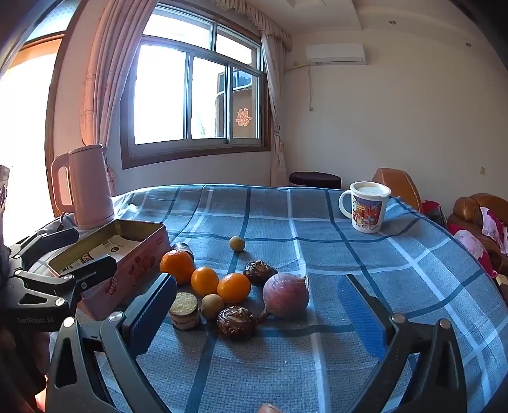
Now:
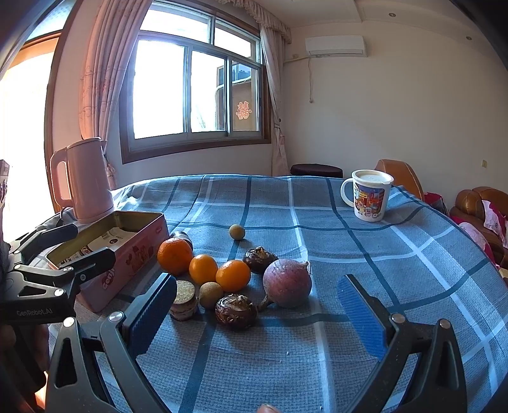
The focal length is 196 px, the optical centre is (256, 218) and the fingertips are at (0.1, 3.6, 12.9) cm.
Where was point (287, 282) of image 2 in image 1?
[285, 295]
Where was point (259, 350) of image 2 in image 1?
[259, 359]
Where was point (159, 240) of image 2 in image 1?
[161, 251]
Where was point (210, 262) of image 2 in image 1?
[211, 274]
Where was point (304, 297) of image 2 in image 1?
[301, 310]
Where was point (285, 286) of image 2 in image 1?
[284, 299]
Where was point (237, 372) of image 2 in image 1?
[238, 379]
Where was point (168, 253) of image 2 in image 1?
[171, 265]
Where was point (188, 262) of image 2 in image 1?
[190, 274]
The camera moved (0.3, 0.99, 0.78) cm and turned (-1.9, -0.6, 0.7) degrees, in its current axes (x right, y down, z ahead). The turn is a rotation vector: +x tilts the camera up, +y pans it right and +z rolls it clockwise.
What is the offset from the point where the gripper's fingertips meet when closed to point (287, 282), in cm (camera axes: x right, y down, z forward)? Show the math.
Match in image 1: (285, 295)
Lens distortion: small
Corrected for the turn = (285, 295) rotated by (1.9, 0.6, -0.7) degrees = (288, 287)
Disparity in y = 287 - 282 = 5 px, too small to triangulate
Estimated depth ≈ 17.1 cm
Right of the camera ≈ 2.8 cm
Down from the camera ≈ 5.8 cm
Offset = (right, down, depth) - fingertips = (2.8, 5.8, 17.1) - (0.1, 3.6, 12.9) = (2.7, 2.2, 4.2) cm
Between the fingers? no
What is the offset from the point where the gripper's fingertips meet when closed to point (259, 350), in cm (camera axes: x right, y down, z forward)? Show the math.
Match in image 1: (259, 359)
Lens distortion: too large to triangulate
Estimated depth ≈ 14.2 cm
Right of the camera ≈ 0.3 cm
Down from the camera ≈ 11.4 cm
Offset = (right, down, depth) - fingertips = (0.3, 11.4, 14.2) - (0.1, 3.6, 12.9) = (0.2, 7.8, 1.3) cm
Between the fingers? no
